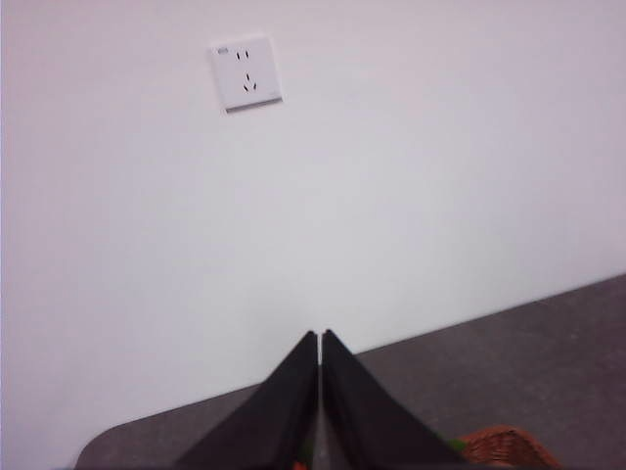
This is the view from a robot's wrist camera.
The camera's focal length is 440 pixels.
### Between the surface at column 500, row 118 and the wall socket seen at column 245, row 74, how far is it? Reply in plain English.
Somewhere around 43.8 cm.

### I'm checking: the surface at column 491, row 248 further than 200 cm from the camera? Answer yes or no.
No

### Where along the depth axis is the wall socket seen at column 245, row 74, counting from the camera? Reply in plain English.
I'd say 66.8 cm.

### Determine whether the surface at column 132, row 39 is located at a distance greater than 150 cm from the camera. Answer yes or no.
No

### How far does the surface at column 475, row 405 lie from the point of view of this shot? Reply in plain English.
65.4 cm, roughly.

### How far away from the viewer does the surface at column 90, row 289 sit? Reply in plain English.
Somewhere near 68.9 cm.

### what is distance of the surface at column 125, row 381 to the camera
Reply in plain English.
Somewhere near 73.8 cm.

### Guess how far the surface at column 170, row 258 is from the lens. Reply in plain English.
70.5 cm.

